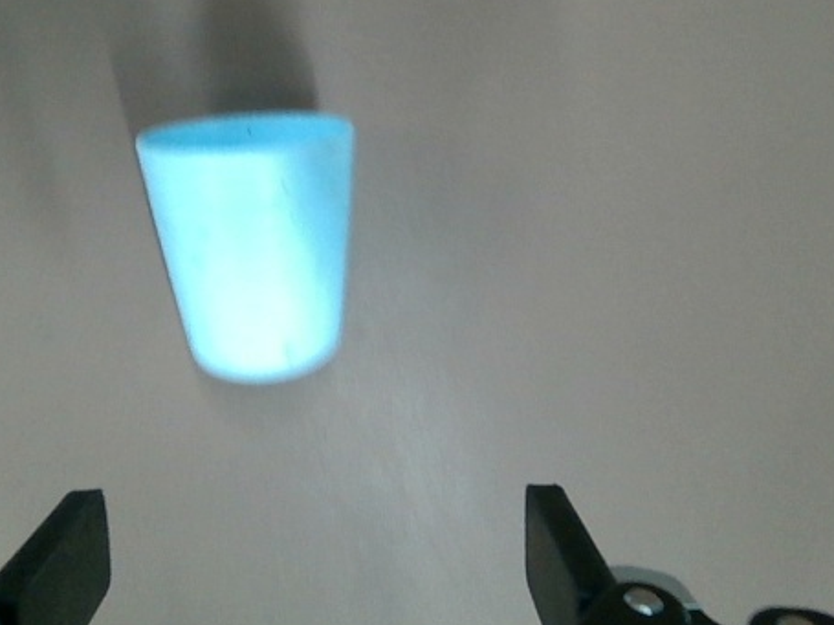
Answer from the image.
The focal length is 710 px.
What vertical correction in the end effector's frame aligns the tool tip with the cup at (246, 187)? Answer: Up: 6.9cm.
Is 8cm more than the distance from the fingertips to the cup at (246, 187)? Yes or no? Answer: No.
